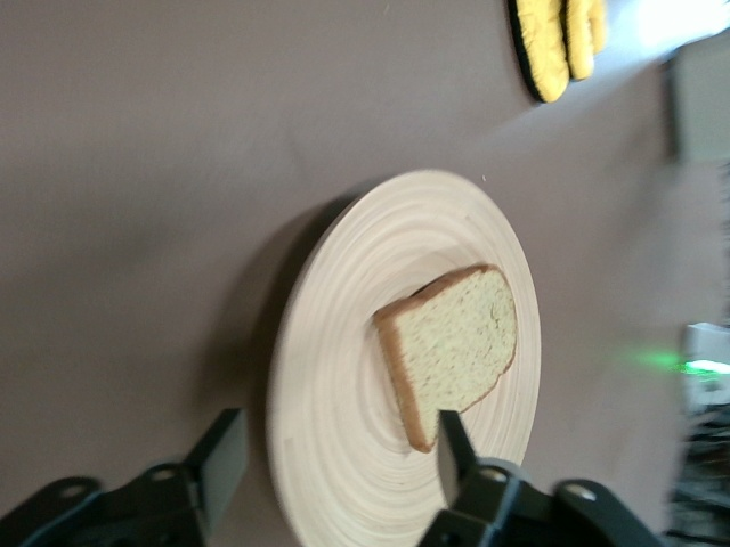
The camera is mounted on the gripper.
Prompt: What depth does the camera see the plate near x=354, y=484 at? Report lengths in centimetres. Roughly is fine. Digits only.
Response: 30

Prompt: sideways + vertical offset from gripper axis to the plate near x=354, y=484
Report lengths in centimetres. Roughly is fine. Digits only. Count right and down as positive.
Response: [0, 9]

